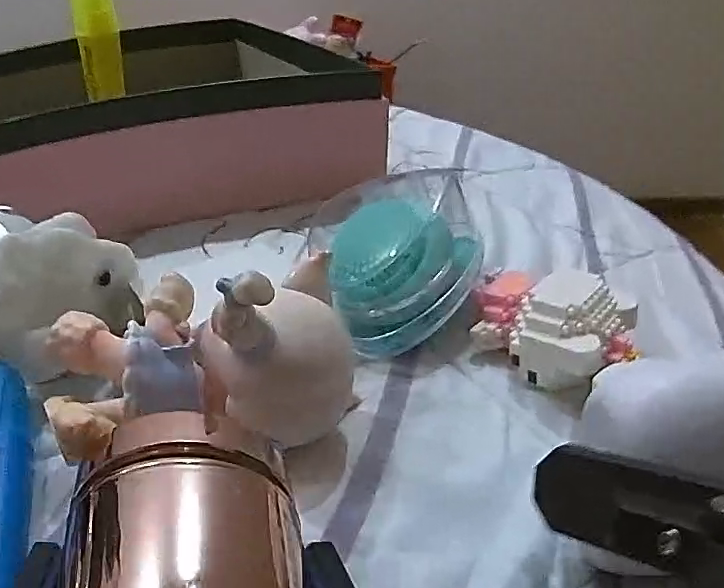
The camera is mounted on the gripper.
> Guess how far the surface at <661, 316> is from the lens. (in mm)
I'd estimate 223 mm.
> Guess how far the shiny rose-gold metal canister near <188, 572> is from the lens. (in mm)
I'd estimate 81 mm.
> Guess how far the surface at <487, 121> is from the lens. (in mm)
I'd estimate 1748 mm.
> Guess how far the striped bedspread near <473, 542> is from the lens. (in mm)
I'd estimate 132 mm.
> Guess how far the surface at <376, 254> is from the lens. (in mm)
I'd estimate 189 mm.
